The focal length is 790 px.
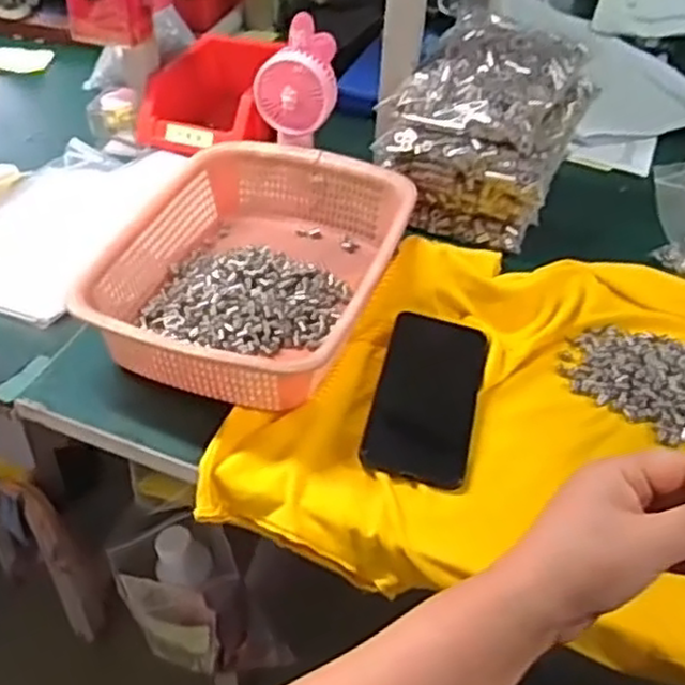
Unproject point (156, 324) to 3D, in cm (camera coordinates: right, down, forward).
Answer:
(-15.9, -1.4, 66.3)

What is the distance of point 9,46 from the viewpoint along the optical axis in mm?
1103

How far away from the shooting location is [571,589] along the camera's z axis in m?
0.346

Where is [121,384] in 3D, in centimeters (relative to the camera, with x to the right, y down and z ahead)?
(-18.1, 3.5, 62.8)

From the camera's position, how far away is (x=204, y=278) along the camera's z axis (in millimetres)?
694

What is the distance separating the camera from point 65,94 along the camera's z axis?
1.075 meters

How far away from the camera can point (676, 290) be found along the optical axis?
0.739 m

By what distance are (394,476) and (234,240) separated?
1.081ft

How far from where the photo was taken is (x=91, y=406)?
597 millimetres

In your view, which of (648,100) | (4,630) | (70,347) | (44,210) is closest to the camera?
(70,347)

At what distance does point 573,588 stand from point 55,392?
424 mm

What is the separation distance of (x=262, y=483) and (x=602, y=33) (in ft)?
3.003

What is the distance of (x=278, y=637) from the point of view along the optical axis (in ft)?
3.207

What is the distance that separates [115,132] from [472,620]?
760 mm

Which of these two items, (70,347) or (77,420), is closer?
(77,420)

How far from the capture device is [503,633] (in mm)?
340

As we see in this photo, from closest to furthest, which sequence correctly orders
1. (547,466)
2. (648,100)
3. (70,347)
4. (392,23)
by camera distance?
(547,466), (70,347), (392,23), (648,100)

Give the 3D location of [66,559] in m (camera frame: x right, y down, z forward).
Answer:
(-0.360, 0.283, 0.983)

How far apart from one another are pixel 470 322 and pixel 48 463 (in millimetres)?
581

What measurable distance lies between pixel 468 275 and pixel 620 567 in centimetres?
38.4

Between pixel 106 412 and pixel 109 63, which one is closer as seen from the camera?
pixel 106 412

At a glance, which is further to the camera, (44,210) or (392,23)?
(44,210)

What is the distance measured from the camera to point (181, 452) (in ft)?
1.875
